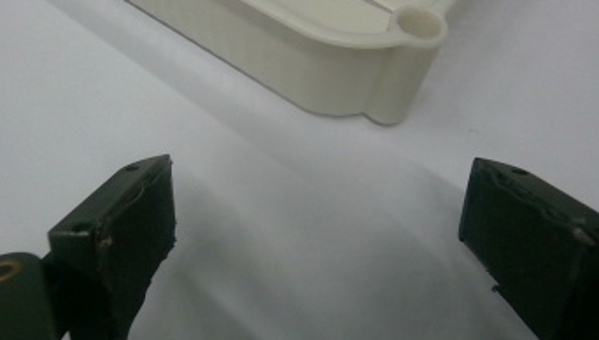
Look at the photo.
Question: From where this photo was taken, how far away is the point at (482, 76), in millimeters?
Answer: 151 mm

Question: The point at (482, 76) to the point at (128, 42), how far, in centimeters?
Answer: 13.9 cm

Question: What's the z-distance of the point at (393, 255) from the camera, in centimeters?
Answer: 11.1 cm

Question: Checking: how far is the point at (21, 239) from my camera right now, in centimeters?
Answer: 10.2 cm

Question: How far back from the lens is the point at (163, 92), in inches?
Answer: 5.2 in

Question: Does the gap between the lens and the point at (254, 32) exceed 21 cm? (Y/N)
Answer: N

